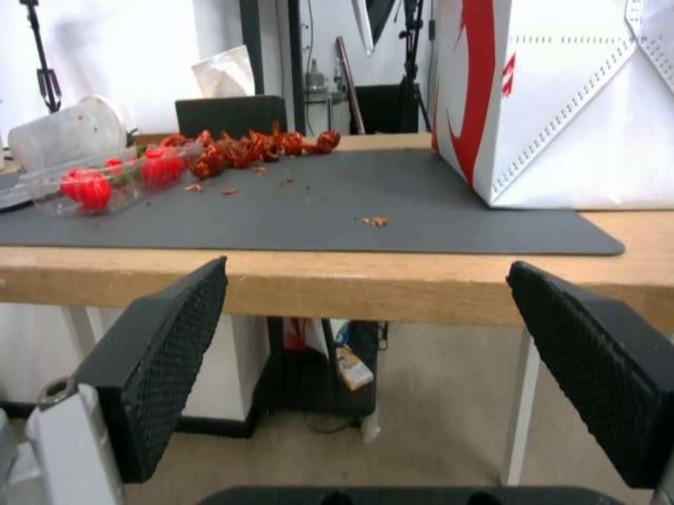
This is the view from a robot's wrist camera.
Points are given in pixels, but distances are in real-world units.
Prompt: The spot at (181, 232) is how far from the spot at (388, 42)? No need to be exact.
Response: 2653 millimeters

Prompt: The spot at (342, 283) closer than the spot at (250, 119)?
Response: Yes

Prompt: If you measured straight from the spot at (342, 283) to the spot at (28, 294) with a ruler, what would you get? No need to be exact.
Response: 222 millimeters

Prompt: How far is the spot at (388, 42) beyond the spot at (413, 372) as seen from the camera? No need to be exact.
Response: 1204 millimeters

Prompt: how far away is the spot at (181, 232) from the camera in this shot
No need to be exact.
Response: 273 millimeters

